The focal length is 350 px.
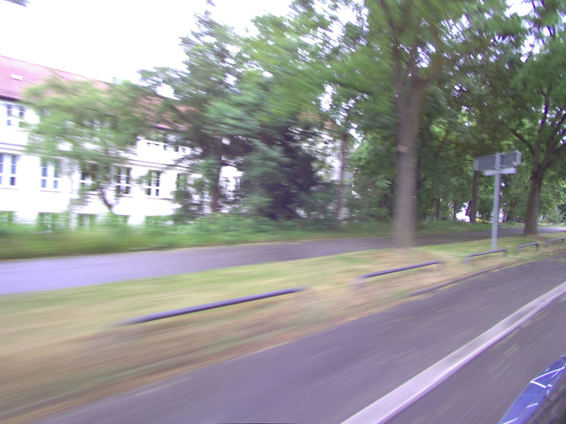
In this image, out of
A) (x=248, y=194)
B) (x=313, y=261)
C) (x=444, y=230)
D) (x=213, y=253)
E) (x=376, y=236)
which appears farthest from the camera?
(x=444, y=230)

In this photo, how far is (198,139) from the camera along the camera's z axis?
17.7 meters

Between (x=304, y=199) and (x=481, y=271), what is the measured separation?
7762mm

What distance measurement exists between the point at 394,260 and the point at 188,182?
56.7 ft

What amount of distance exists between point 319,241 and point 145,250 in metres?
5.53

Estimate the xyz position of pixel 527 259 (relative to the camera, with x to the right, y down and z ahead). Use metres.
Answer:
(6.92, 1.28, 10.47)

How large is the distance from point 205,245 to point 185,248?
0.85m

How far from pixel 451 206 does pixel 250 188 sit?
5226 centimetres

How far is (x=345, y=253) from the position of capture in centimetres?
857

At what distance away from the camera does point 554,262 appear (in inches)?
402

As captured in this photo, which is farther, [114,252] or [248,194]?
[248,194]

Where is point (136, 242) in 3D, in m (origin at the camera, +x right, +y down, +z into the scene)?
(-3.59, 0.72, 8.36)

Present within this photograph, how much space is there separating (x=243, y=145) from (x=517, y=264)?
10.4 metres

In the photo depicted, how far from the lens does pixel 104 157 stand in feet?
60.5

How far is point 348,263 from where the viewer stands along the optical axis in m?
7.26

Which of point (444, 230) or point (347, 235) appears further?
point (444, 230)

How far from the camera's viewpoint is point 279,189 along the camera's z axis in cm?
1445

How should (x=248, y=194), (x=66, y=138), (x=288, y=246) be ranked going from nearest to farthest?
(x=288, y=246) < (x=248, y=194) < (x=66, y=138)

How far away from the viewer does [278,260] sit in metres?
7.60

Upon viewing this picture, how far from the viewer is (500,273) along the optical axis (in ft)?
26.5

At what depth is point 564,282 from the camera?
723cm

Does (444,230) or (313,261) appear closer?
(313,261)

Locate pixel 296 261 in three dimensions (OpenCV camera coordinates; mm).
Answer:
(277, 989, 7284)
